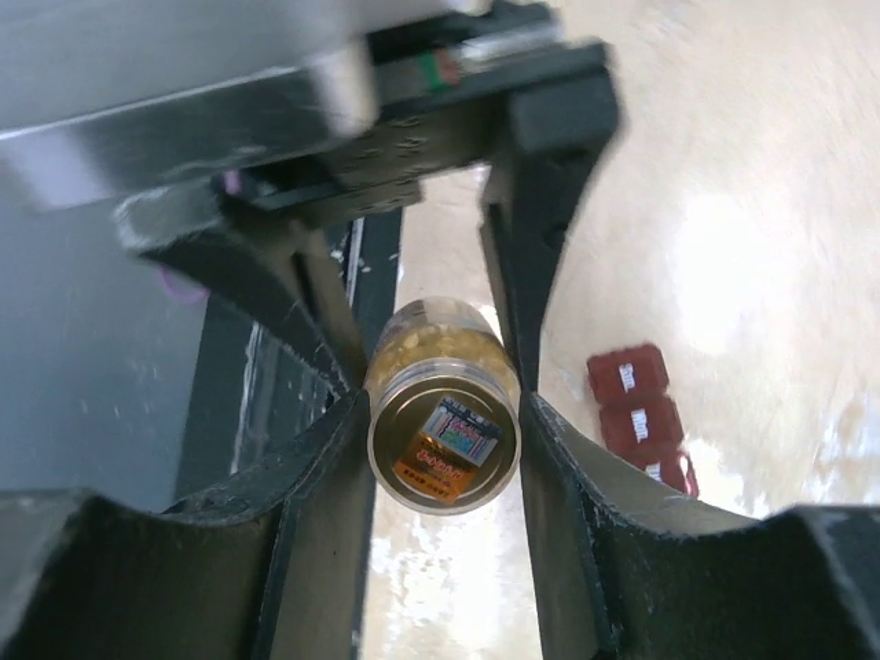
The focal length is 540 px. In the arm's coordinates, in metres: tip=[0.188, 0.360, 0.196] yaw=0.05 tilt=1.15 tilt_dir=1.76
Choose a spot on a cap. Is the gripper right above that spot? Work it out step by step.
Cap: at (443, 440)
Where the gripper would land: (445, 403)
Offset right in the picture ≈ 0.002 m
Offset up in the picture ≈ -0.011 m
Picture right, in the arm's axes = (cos(yaw), sin(yaw)) = (cos(0.05), sin(0.05)) = (0.999, 0.050)
Picture up, in the arm's axes = (-sin(yaw), cos(yaw)) = (-0.050, 0.999)
Move = offset right × picture right + offset up × picture up = 0.002 × (0.999, 0.050) + (-0.011) × (-0.050, 0.999) = (0.003, -0.011) m
Target = tip + move = (0.188, 0.360) + (0.003, -0.011) = (0.191, 0.349) m
Length of the move = √(0.003² + (-0.011)²) = 0.011 m
Lined up (within 0.02 m)? 0.011 < 0.02, so yes
